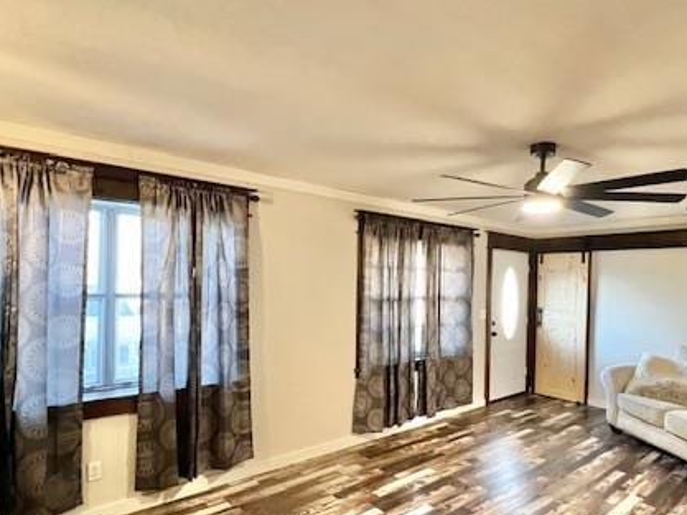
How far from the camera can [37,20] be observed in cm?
173

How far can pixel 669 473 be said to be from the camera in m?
3.45

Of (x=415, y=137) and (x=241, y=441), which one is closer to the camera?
(x=415, y=137)

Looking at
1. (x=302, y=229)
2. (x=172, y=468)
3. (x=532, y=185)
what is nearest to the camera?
(x=532, y=185)

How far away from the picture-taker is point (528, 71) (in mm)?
1818

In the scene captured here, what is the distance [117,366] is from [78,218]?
1026 millimetres

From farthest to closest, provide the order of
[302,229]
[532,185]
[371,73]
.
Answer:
1. [302,229]
2. [532,185]
3. [371,73]

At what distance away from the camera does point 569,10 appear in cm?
141

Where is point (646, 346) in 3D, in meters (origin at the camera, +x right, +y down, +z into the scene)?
(3.62, 1.06, 5.07)

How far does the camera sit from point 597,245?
221 inches

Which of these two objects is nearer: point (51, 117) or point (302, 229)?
point (51, 117)

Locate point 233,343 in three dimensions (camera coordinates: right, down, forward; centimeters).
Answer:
(-80, 65, 349)

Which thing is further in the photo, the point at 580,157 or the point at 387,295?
the point at 387,295

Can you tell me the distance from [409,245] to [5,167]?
3.20m

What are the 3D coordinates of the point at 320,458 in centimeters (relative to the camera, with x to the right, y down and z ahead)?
(-19, 177, 396)

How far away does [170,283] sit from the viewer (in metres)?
3.23

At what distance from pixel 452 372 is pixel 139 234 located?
345 centimetres

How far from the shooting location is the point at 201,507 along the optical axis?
124 inches

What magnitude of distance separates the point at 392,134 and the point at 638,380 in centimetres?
363

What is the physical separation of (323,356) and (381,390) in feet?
2.36

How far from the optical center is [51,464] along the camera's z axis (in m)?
2.84

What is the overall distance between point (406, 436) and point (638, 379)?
2403 millimetres

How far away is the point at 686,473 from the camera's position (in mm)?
3442
